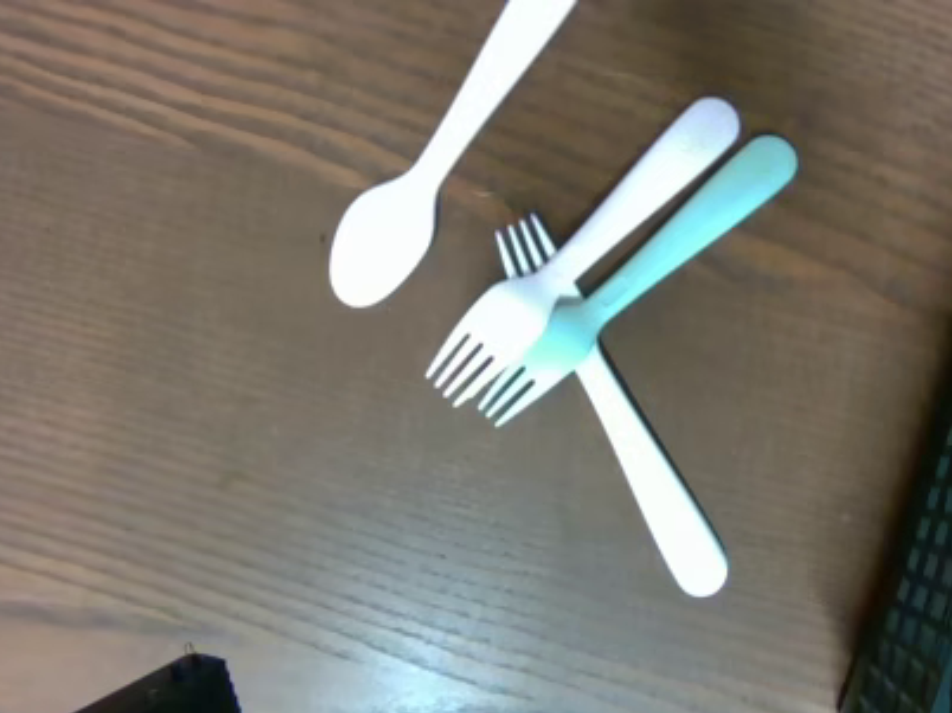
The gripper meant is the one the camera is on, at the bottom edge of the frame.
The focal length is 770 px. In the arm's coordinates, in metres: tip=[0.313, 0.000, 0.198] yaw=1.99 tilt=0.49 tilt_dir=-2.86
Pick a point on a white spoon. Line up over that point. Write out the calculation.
White spoon: pixel (382, 238)
Spot straight below the gripper: (545, 527)
Gap right in the image ≈ -0.063 m
Gap up in the image ≈ 0.111 m
Image right, in the arm's axes = (cos(yaw), sin(yaw)) = (cos(1.99), sin(1.99)) = (-0.407, 0.913)
Image up, in the arm's axes = (-sin(yaw), cos(yaw)) = (-0.913, -0.407)
Move = gap right × image right + gap up × image up = -0.063 × (-0.407, 0.913) + 0.111 × (-0.913, -0.407) = (-0.076, -0.103) m
New position = tip + move = (0.313, 0.000) + (-0.076, -0.103) = (0.237, -0.103) m
Distance to move = √((-0.076)² + (-0.103)²) = 0.128 m
Lined up already (within 0.02 m)? 0.128 ≥ 0.02, so no
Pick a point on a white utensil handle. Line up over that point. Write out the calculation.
White utensil handle: pixel (687, 543)
Spot straight below the gripper: (545, 527)
Gap right in the image ≈ 0.056 m
Gap up in the image ≈ -0.006 m
Image right, in the arm's axes = (cos(yaw), sin(yaw)) = (cos(1.99), sin(1.99)) = (-0.407, 0.913)
Image up, in the arm's axes = (-sin(yaw), cos(yaw)) = (-0.913, -0.407)
Move = gap right × image right + gap up × image up = 0.056 × (-0.407, 0.913) + (-0.006) × (-0.913, -0.407) = (-0.017, 0.054) m
New position = tip + move = (0.313, 0.000) + (-0.017, 0.054) = (0.296, 0.054) m
Distance to move = √((-0.017)² + 0.054²) = 0.057 m
Lined up already (within 0.02 m)? 0.057 ≥ 0.02, so no
